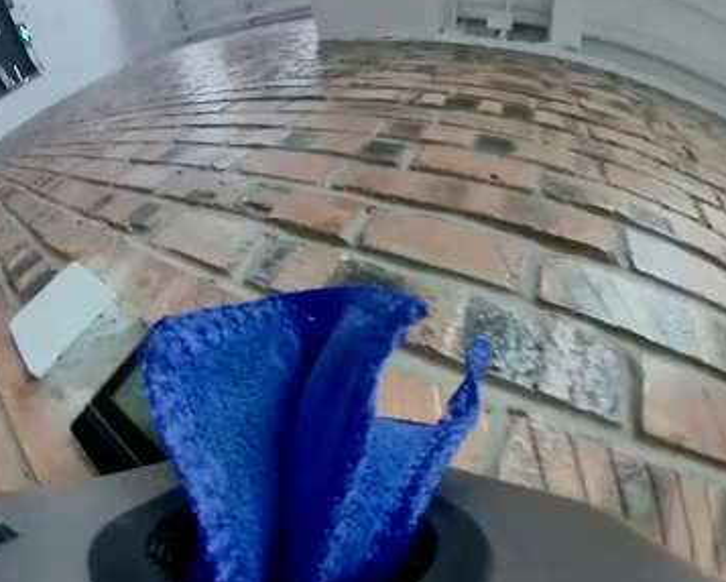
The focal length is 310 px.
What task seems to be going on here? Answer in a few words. Picking up or moving a cloth
I wonder if point x=318, y=149 is further away from the camera than the panel at x=121, y=412. yes
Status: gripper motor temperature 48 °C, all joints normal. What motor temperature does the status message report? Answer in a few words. 48 °C
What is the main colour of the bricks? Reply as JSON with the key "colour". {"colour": "reddish brown"}
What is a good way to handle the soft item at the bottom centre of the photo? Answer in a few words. Pinch a fold gently, without snagging it
